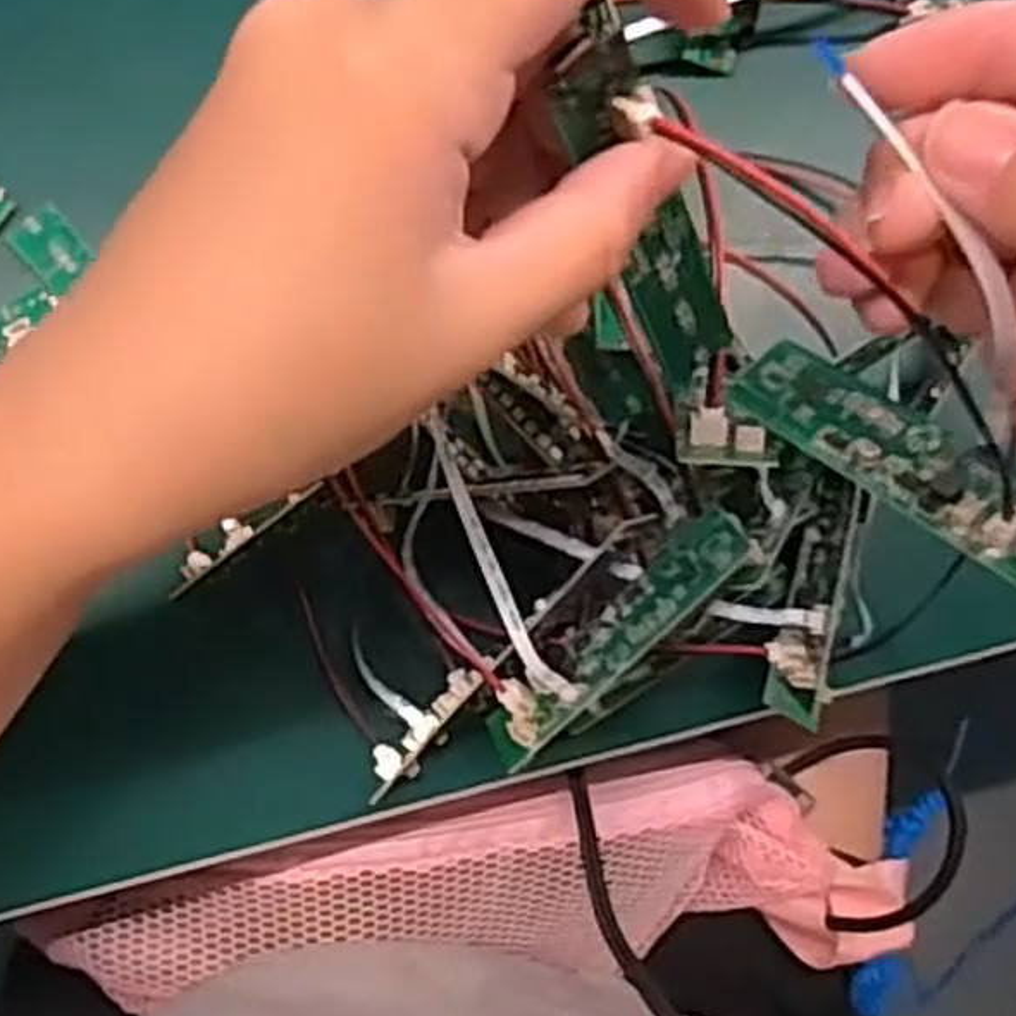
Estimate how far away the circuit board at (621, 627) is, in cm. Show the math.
Endpoints: (734, 518), (514, 770)
Physical span ≈ 8.5 cm
Span in the image = √((734 - 514)² + (770 - 518)²) = 335 px
Focal length ≈ 1230 px
Depth = focal length × physical span / span in the image = 1230 × 8.5 / 335 = 31.2 cm
